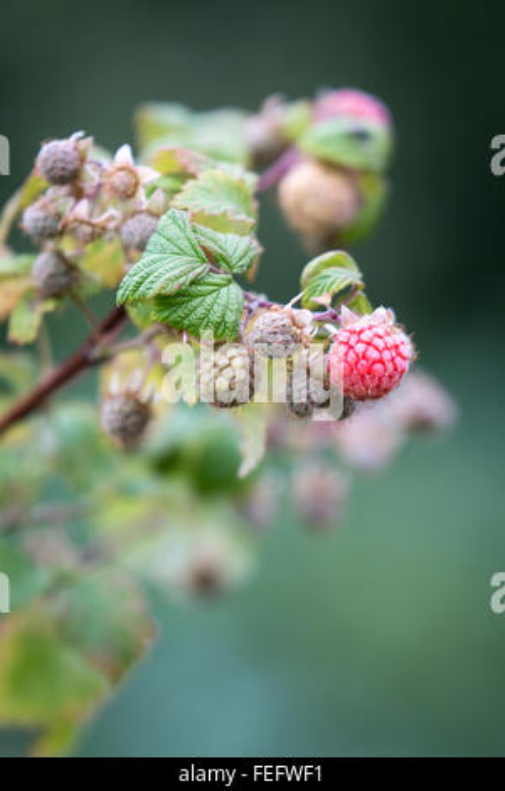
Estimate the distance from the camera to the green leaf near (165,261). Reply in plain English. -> Estimated at 27 cm.
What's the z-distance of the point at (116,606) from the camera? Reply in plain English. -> Estimated at 38 cm.
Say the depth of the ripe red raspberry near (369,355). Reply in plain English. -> The ripe red raspberry near (369,355) sits about 26 cm away.
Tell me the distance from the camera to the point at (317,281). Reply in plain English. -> About 27 cm from the camera.
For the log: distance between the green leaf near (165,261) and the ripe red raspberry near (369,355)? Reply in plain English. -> It's about 4 cm.
